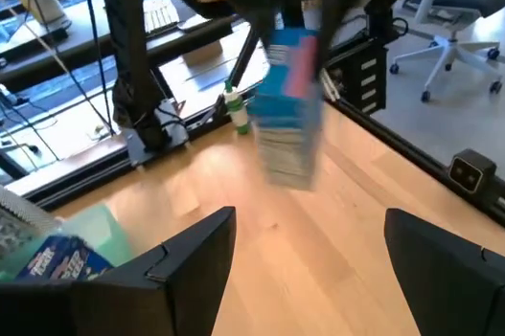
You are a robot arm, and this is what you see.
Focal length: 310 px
The box @ (287,104) — how much sideways and how much up or down to line up, in cm? Use a full sentence. Lining the jaws up with the box @ (287,104) requires a translation of 0.6 cm to the left and 2.6 cm up.
